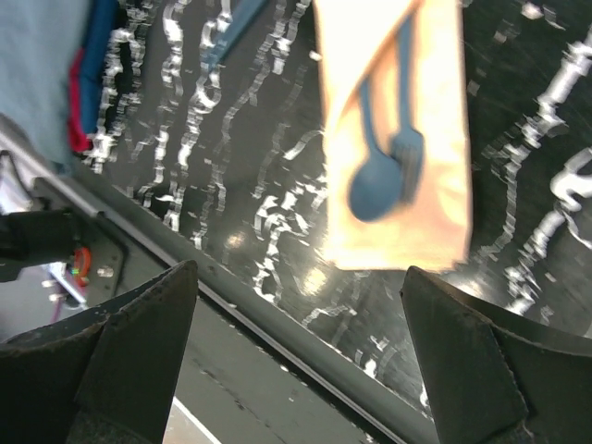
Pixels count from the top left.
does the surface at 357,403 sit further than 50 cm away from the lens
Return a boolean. false
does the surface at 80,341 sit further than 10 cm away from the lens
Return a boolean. false
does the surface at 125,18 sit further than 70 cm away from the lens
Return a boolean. false
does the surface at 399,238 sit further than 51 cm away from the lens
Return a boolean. false
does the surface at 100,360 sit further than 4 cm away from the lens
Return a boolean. true
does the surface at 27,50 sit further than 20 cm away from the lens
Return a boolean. true
